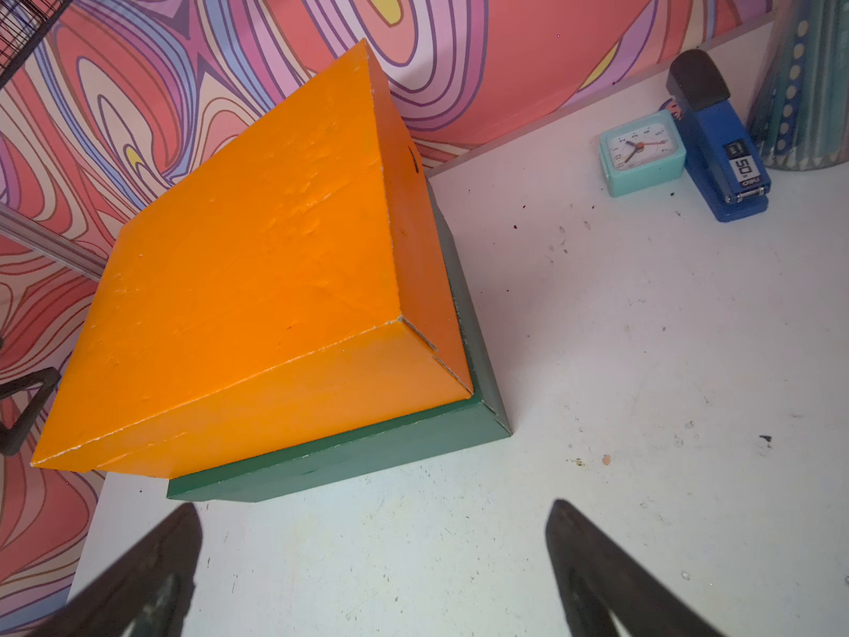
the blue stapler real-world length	16.1 cm
